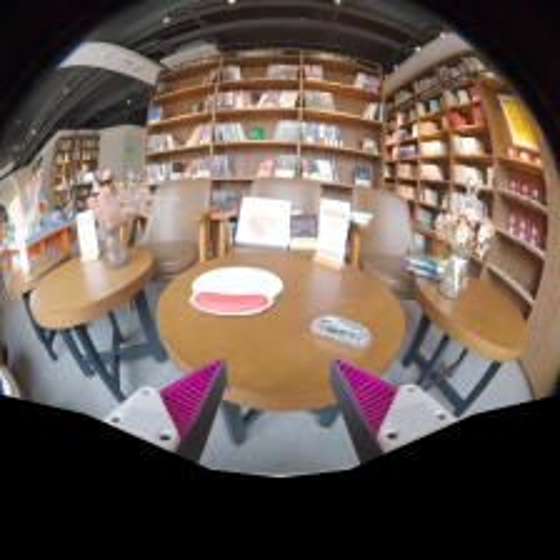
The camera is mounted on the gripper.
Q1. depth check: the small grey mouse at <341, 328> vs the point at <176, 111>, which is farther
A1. point at <176, 111>

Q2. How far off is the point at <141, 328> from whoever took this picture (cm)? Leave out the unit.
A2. 112.3

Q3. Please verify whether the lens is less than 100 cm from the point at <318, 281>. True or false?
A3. true

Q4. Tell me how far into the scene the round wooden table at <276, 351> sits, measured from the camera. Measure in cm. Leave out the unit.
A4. 35.7

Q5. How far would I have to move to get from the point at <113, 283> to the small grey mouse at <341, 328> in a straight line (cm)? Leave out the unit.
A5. 62.1

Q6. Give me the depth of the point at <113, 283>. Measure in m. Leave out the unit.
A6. 0.504

